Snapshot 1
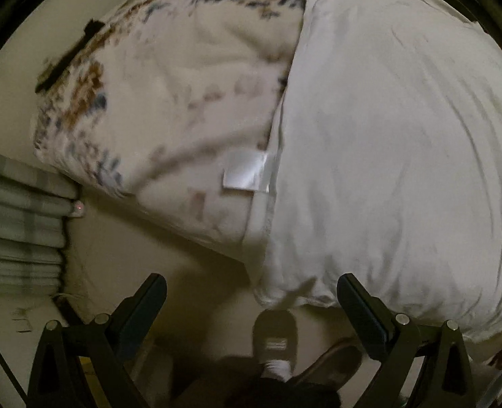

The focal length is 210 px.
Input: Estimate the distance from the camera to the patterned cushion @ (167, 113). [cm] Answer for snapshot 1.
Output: 16.2 cm
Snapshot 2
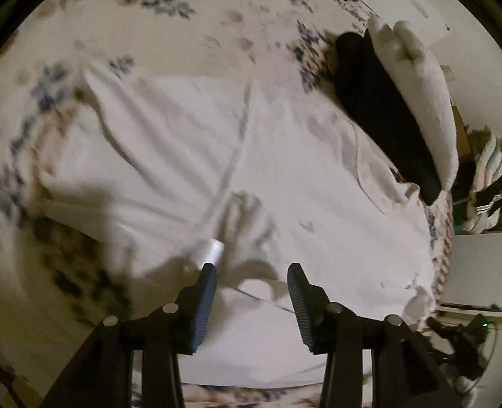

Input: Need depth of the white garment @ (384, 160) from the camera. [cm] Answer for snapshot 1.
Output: 10.6 cm
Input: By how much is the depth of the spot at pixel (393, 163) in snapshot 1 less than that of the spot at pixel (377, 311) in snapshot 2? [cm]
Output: 12.4 cm
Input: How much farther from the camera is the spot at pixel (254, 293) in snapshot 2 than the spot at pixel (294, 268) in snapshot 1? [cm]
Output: 2.8 cm
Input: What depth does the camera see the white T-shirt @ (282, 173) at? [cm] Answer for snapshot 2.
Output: 18.7 cm
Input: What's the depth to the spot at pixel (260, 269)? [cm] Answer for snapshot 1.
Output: 14.2 cm
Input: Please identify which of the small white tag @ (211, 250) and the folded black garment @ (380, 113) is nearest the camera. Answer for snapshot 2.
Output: the small white tag
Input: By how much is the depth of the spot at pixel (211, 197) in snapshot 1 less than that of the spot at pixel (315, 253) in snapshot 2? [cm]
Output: 5.3 cm
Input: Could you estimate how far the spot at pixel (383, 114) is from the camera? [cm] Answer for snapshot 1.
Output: 10.8 cm
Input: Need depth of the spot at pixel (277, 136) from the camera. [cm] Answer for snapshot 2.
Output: 18.9 cm
